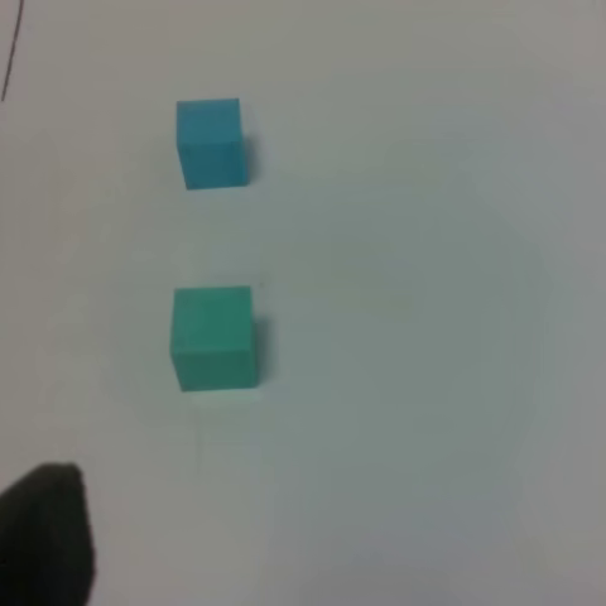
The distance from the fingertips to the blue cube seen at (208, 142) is 15.1 in.
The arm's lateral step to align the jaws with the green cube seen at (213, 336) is 2.1 in to the left.
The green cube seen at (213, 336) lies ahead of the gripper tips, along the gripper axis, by 9.9 in.
